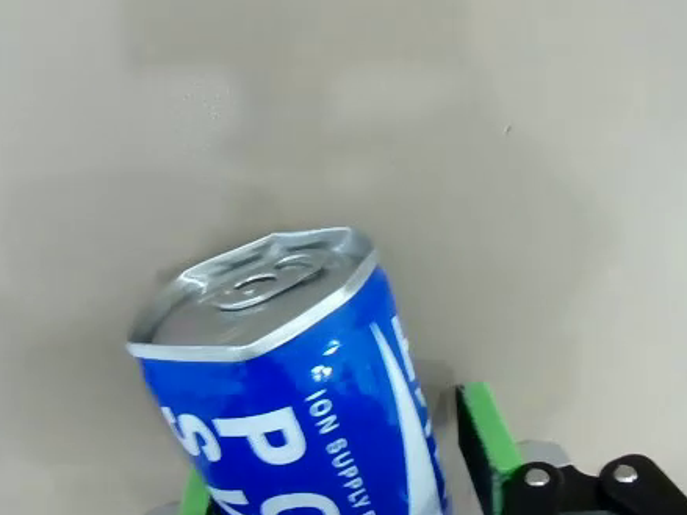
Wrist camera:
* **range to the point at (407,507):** 10.5 cm
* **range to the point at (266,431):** 9.0 cm
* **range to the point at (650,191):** 14.3 cm
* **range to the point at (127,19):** 11.4 cm
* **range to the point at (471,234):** 14.1 cm
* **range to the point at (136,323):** 13.8 cm
